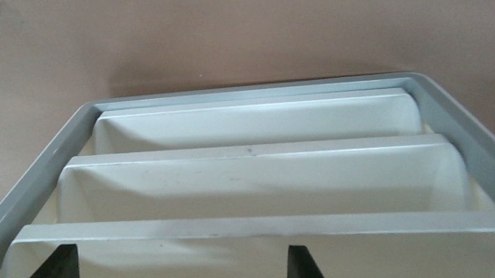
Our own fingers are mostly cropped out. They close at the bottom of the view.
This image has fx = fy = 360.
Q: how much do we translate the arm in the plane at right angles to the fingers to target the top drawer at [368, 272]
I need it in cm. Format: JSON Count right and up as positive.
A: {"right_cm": 9.1, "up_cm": -0.9}
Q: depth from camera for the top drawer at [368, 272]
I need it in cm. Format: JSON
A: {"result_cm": 17.5}
